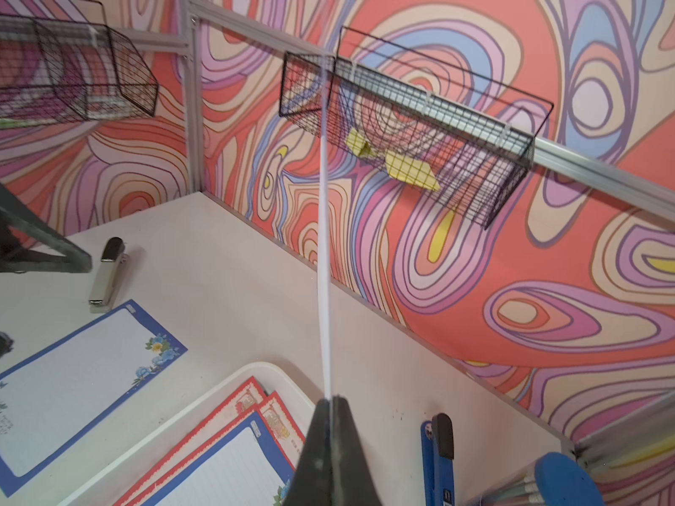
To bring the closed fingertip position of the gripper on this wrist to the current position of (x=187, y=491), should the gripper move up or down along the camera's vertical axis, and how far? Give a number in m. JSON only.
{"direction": "down", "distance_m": 0.254}

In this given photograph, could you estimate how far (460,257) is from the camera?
61.8cm

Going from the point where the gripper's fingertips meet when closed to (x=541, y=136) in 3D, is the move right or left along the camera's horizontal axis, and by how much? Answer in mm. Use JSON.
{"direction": "right", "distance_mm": 325}

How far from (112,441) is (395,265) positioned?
0.597 metres

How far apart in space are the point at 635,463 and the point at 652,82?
0.616 meters

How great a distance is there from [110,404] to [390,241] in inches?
23.28

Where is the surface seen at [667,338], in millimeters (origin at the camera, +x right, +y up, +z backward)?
(563, -136, -482)

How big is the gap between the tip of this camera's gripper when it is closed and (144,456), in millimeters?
450

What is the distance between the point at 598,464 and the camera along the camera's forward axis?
590 mm

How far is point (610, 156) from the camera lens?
1.386 ft

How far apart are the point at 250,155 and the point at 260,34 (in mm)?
276

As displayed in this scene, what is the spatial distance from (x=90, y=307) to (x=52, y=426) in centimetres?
20.4

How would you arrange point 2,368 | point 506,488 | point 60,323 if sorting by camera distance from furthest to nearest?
1. point 60,323
2. point 2,368
3. point 506,488

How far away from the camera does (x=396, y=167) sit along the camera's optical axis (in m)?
0.434

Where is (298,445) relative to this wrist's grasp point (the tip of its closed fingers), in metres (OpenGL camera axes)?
(-0.064, -0.240, -0.364)

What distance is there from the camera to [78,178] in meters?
0.670

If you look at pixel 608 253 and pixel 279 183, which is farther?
pixel 279 183

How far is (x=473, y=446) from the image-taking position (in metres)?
0.543

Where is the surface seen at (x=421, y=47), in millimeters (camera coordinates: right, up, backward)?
(144, 328, -484)

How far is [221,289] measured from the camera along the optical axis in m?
0.653

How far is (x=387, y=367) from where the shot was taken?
24.46 inches

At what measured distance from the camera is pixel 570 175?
435 mm

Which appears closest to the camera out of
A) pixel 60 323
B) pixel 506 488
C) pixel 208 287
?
pixel 506 488

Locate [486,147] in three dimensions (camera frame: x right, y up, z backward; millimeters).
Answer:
(256, 170, -486)

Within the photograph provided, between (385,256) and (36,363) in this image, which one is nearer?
(36,363)

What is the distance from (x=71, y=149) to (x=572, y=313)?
3.613 ft

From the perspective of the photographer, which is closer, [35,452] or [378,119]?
[35,452]
